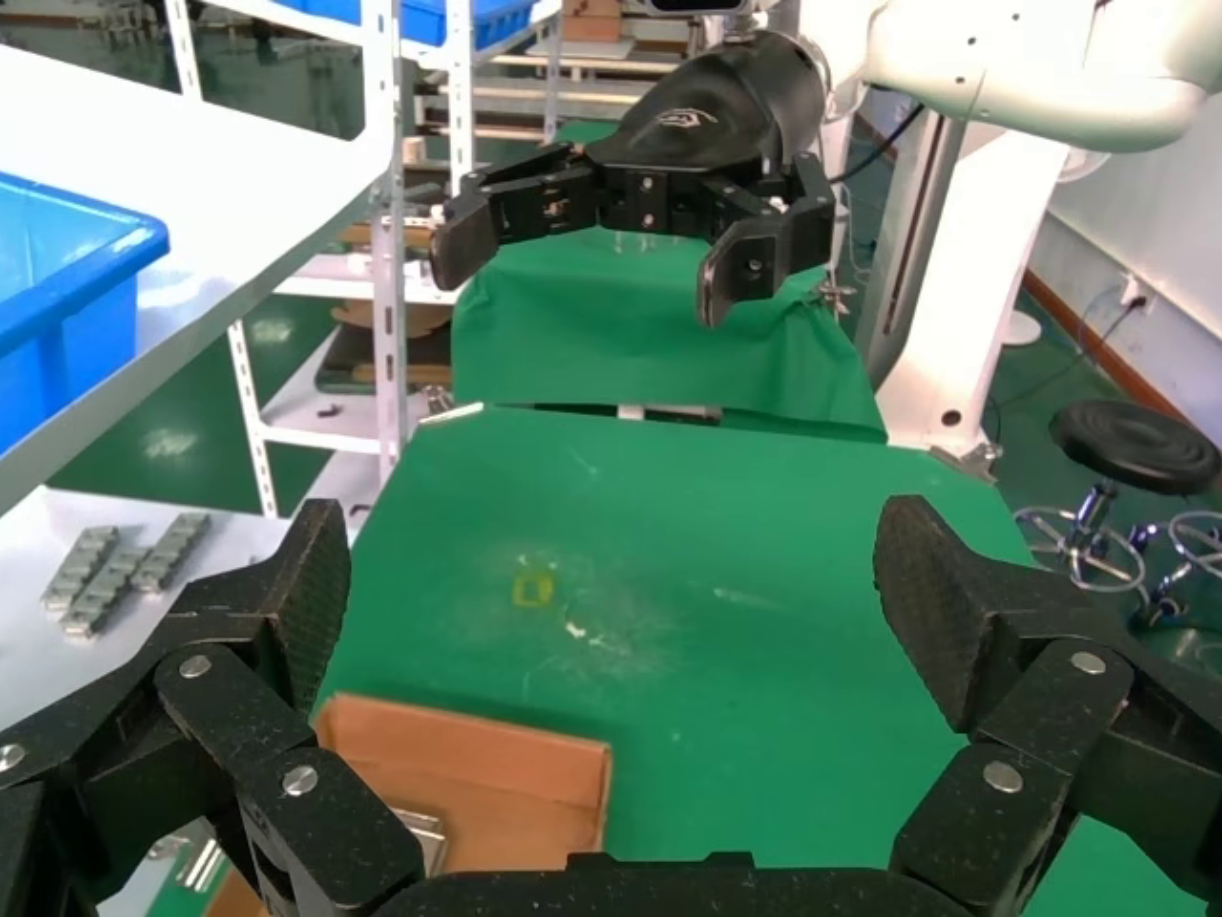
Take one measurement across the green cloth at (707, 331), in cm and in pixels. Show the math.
Real size: about 63.3 cm
Edges: (457, 307), (850, 346)
Apparent size = sqrt((850 - 457)^2 + (346 - 307)^2) = 395 px
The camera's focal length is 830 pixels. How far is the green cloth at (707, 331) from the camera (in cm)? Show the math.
Depth = focal length * real size / apparent size = 830 * 63.3 / 395 = 133.0 cm
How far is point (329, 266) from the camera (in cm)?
155.3
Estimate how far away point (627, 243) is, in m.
1.406
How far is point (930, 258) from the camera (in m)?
1.729
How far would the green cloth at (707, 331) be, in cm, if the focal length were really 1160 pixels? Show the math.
Depth = focal length * real size / apparent size = 1160 * 63.3 / 395 = 185.9 cm
